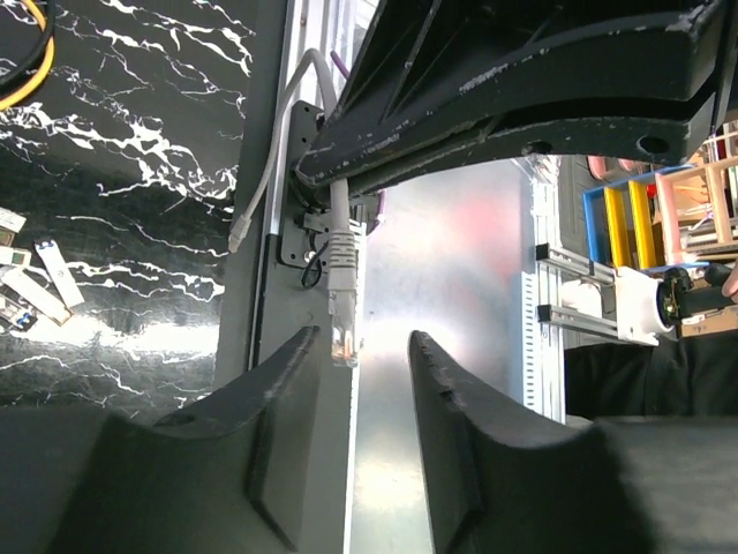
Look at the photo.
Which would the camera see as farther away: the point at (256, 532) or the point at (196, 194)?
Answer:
The point at (196, 194)
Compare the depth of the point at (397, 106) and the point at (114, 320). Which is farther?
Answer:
The point at (114, 320)
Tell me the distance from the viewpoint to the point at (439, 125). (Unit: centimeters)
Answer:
Roughly 13.6 cm
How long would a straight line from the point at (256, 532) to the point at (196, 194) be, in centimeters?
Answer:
Roughly 42.8 cm
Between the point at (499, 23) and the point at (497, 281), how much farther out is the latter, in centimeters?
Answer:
Roughly 59.8 cm
